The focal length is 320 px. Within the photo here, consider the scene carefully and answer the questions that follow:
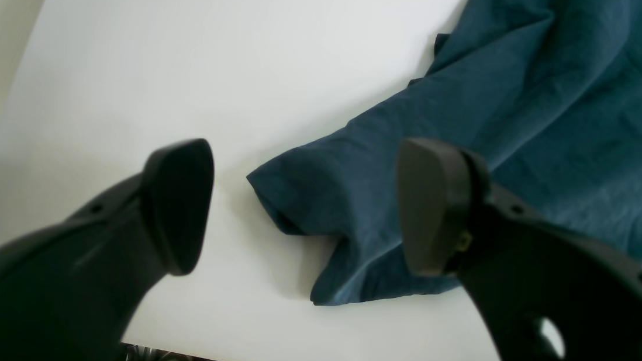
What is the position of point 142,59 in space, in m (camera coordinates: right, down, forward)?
(-0.152, -0.103, 0.265)

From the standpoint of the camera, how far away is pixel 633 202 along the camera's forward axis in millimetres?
234

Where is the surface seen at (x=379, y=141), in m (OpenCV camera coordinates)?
(0.042, -0.029, 0.234)

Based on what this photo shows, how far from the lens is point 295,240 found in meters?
0.236

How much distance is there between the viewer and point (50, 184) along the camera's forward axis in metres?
0.245

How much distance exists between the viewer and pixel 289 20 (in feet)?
0.884

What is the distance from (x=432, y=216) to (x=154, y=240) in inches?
2.87

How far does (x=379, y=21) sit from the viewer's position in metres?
0.269

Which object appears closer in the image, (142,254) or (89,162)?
(142,254)

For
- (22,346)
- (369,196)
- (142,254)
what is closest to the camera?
(22,346)

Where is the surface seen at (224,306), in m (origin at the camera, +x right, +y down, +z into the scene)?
(-0.070, 0.091, 0.228)

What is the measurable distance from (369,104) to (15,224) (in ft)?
0.963

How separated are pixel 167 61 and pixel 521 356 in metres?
0.296

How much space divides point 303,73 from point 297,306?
182mm

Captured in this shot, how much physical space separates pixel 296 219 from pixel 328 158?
1.94 inches

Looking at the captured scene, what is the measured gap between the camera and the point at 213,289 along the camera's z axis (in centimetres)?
23.0

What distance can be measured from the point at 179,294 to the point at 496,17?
337 mm

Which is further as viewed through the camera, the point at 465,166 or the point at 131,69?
the point at 131,69

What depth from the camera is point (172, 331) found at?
0.225m

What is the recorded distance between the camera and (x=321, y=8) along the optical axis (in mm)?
271

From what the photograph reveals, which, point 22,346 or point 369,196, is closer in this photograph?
point 22,346

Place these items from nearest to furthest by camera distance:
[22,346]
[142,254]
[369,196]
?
1. [22,346]
2. [142,254]
3. [369,196]

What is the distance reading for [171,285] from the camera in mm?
231
